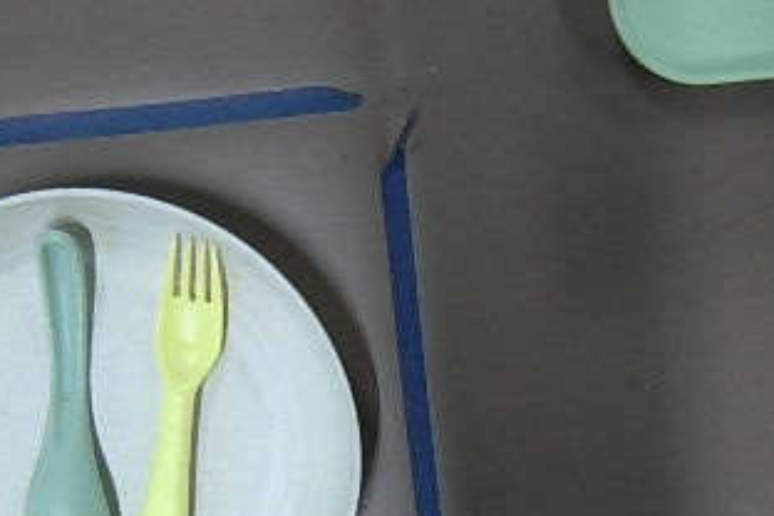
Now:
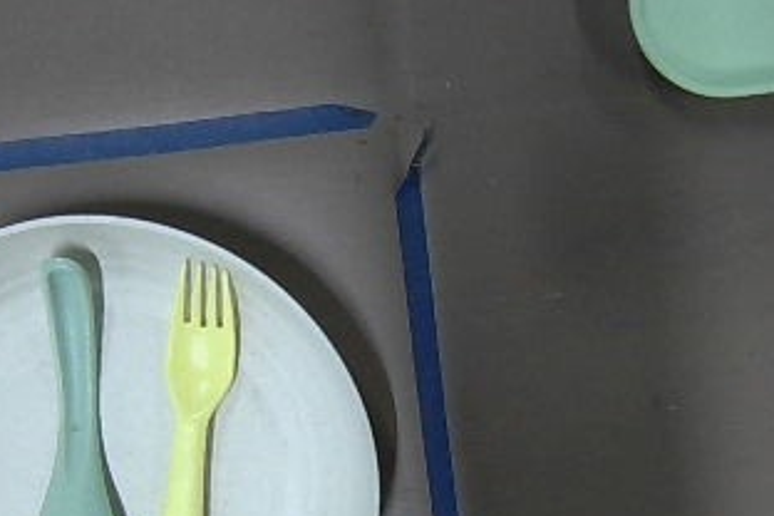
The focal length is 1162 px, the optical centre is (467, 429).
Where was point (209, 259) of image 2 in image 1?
[199, 234]
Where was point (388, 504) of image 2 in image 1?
[369, 478]
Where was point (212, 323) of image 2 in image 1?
[201, 297]
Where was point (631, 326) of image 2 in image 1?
[608, 306]
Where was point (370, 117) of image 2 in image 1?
[357, 100]
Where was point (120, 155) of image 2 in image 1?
[114, 132]
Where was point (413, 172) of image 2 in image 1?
[398, 153]
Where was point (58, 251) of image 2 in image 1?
[52, 224]
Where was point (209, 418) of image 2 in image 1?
[197, 389]
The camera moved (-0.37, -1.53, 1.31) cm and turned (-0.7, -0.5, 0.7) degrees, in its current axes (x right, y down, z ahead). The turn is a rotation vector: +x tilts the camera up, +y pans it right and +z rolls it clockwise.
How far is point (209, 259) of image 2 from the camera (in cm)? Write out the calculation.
Same point in image 1: (199, 234)
Lens distortion: small
With the camera's turn undone = (199, 234) rotated by (0.7, 0.5, -0.7) degrees = (207, 223)
Disparity in y = 223 − 259 = -36 px
Pixels from centre = 223 − 429 = -206 px
Depth = (focal length × move down − pixels from centre × move ahead) / disparity = (1162 × (-1.53) − (-206) × 1.31) / (-36) = (-1777.86 − (-269.86)) / (-36) = -1508 / (-36) = 41.9 cm
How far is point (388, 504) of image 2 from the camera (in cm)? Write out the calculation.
Same point in image 1: (369, 478)
Lens distortion: small
With the camera's turn undone = (369, 478) rotated by (0.7, 0.5, -0.7) degrees = (380, 465)
Disparity in y = 465 − 504 = -39 px
Pixels from centre = 465 − 429 = 36 px
Depth = (focal length × move down − pixels from centre × move ahead) / disparity = (1162 × (-1.53) − 36 × 1.31) / (-39) = (-1777.86 − 47.16) / (-39) = -1825.02 / (-39) = 46.8 cm
